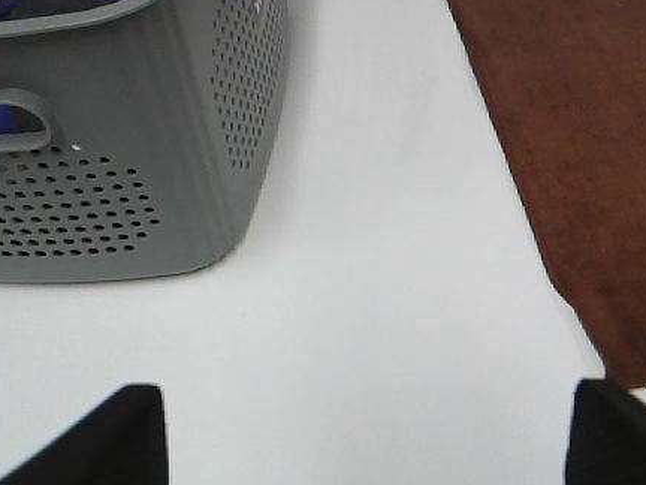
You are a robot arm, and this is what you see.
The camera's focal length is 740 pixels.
Q: Which one's further back, the surface at (x=72, y=41) or the surface at (x=278, y=427)?
A: The surface at (x=278, y=427)
Q: Compute the depth of the surface at (x=486, y=201) in camera coordinates. Answer in centimetres.
A: 47.9 cm
Q: dist the surface at (x=278, y=427) to the surface at (x=382, y=169), in centimetres?
A: 19.9 cm
Q: Please give distance of the surface at (x=72, y=41) from the surface at (x=435, y=262). Answer in centimetres.
A: 23.9 cm
Q: Find the distance between the surface at (x=201, y=336) and the camera. Answer in centimetres.
A: 43.5 cm
Q: How far is the surface at (x=60, y=89) located from the surface at (x=486, y=201), in centimetres?
A: 26.7 cm
Q: Judging by depth only, is the surface at (x=382, y=169) nearer to the viewer than the surface at (x=60, y=89)?
A: No
Q: Camera-to-surface at (x=435, y=262) range, in centimetres?
A: 45.1 cm
